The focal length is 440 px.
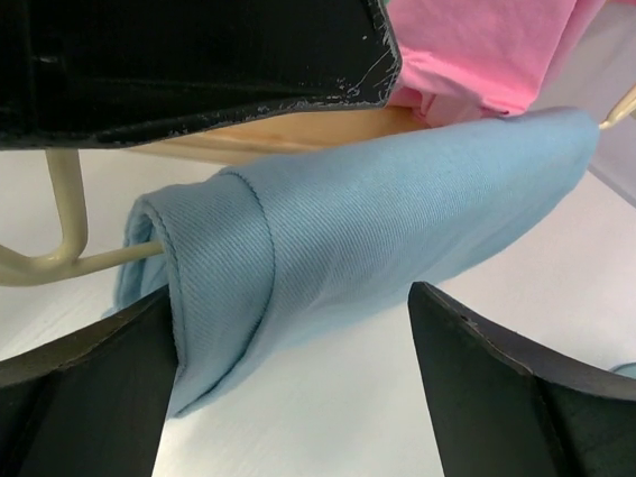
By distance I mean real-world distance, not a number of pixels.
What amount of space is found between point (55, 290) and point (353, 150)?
0.355 metres

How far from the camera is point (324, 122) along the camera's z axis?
53.2cm

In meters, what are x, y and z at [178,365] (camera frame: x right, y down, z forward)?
(-0.042, 0.038, 0.132)

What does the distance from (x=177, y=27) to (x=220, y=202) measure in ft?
0.214

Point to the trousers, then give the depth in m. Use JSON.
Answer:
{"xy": [376, 227], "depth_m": 0.157}

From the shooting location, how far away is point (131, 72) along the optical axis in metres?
0.065

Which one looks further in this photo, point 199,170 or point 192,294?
point 199,170

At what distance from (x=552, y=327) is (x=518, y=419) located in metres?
0.497

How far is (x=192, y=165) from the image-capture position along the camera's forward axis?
0.479 meters

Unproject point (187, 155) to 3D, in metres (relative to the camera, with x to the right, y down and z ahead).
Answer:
(-0.142, -0.091, 0.476)

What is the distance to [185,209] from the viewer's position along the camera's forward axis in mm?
121

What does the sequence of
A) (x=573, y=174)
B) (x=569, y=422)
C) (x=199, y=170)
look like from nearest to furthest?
1. (x=569, y=422)
2. (x=573, y=174)
3. (x=199, y=170)

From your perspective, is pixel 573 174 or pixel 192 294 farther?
pixel 573 174

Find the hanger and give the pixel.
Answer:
(71,199)

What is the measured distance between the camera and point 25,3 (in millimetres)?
49

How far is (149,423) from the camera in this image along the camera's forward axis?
111 millimetres

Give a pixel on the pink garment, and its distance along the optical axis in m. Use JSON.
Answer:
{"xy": [488, 35], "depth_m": 0.210}

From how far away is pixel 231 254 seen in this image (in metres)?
0.123

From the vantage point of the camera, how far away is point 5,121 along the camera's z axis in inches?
2.10

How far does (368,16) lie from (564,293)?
540mm
